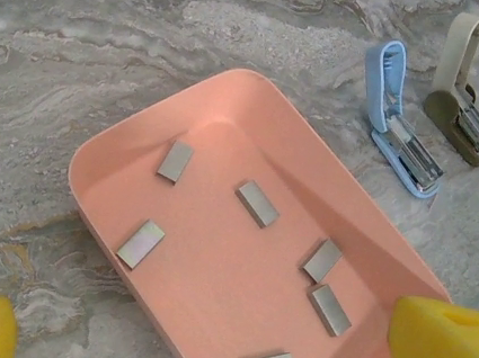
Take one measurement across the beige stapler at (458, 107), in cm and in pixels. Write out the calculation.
Real size: about 10.2 cm
Edge pixels: (450, 26), (464, 160)
Size in the image = sqrt((464 - 450)^2 + (160 - 26)^2) = 135 px
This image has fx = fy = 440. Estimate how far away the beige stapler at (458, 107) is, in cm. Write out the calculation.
Distance from the camera = focal length * real size / size in the image = 440 * 10.2 / 135 = 33.2 cm
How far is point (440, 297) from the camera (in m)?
0.232
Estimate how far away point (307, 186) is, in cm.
27.0
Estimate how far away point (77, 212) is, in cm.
23.6
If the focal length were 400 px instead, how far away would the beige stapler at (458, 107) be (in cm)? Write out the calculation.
Distance from the camera = focal length * real size / size in the image = 400 * 10.2 / 135 = 30.2 cm
